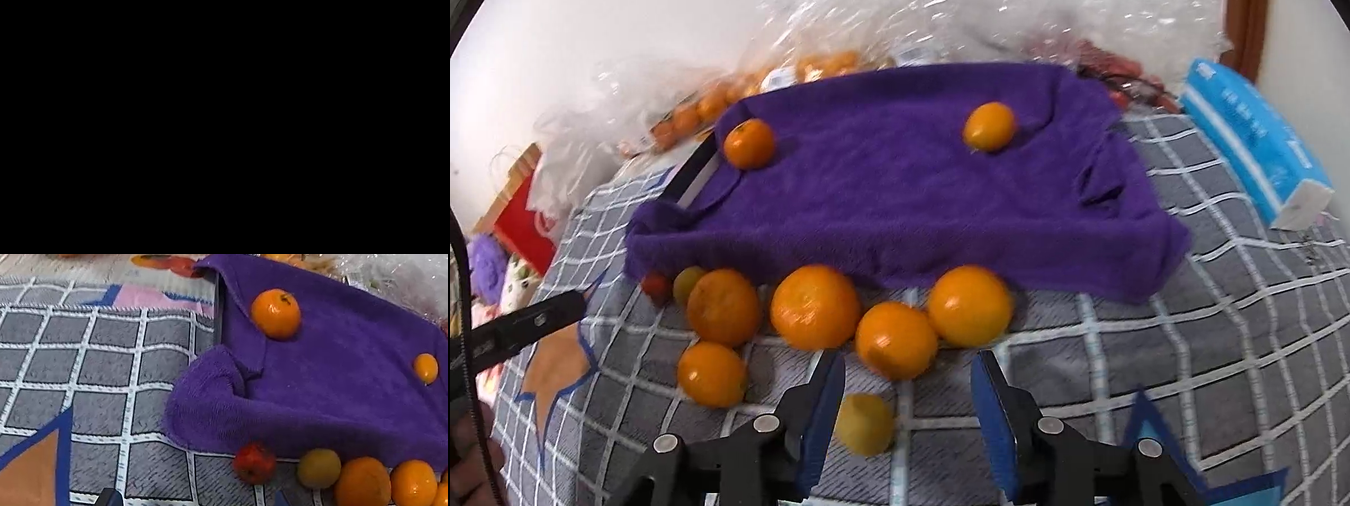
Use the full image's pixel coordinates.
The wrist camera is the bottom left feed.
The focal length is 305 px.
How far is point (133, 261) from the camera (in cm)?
29.2
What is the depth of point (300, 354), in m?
0.25
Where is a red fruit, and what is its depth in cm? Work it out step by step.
Position in the image: (254, 463)
Edges: (243, 481), (264, 448)
Apparent size = √((264 − 243)² + (481 − 448)²) = 39 px
True size ≈ 2.2 cm
Depth = focal length × true size / apparent size = 305 × 2.2 / 39 = 17.2 cm
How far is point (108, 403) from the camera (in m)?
0.19
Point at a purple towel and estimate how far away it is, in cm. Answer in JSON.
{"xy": [342, 390], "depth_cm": 23.5}
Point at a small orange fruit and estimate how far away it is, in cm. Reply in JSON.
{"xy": [426, 368], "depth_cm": 25.7}
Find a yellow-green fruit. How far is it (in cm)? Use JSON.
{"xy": [320, 468], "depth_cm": 16.9}
